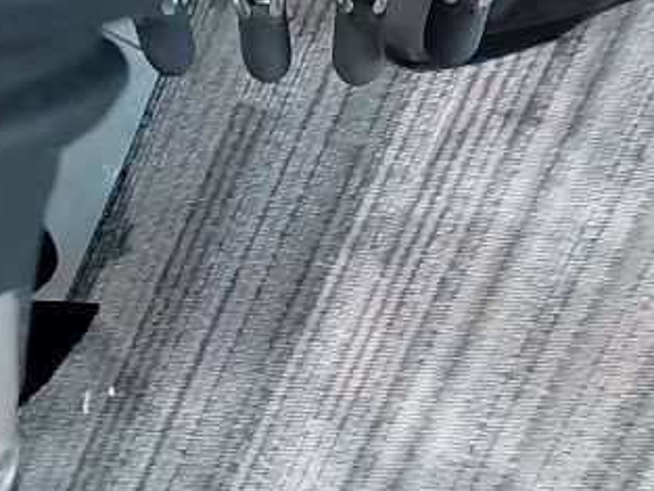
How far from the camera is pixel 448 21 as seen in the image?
165 mm

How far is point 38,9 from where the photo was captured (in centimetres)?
5.6

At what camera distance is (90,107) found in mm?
67

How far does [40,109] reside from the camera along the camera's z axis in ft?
0.202

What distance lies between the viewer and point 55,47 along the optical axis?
0.197 ft

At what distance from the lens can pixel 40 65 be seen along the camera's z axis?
5.9cm

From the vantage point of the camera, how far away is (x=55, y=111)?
63 mm

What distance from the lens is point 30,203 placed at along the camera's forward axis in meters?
0.069
